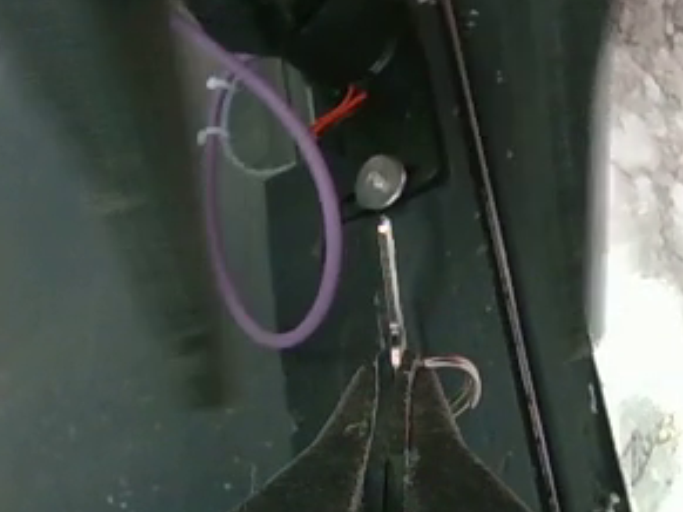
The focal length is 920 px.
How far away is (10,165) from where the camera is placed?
70.0 cm

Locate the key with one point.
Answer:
(388, 294)

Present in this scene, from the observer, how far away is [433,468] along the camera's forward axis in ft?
0.32

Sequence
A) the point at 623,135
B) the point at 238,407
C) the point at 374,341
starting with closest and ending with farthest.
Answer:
the point at 623,135
the point at 374,341
the point at 238,407

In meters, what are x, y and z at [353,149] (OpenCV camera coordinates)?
(0.007, -0.056, 0.486)

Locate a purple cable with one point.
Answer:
[296,224]

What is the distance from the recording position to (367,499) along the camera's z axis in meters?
0.09

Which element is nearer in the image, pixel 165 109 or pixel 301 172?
pixel 165 109

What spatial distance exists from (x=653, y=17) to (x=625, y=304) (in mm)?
134

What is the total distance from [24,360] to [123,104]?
537mm

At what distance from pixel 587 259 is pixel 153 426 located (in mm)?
432

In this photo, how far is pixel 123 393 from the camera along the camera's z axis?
54.9 cm

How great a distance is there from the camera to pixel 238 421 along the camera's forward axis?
1.595ft

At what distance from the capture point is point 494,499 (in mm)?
89

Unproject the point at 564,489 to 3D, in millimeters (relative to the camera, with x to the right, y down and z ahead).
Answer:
(91, 95, 368)

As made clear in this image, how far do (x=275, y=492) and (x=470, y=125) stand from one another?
0.38 metres

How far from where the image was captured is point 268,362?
48.4 centimetres

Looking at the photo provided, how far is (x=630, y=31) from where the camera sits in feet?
1.35

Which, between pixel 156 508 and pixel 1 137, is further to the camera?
pixel 1 137
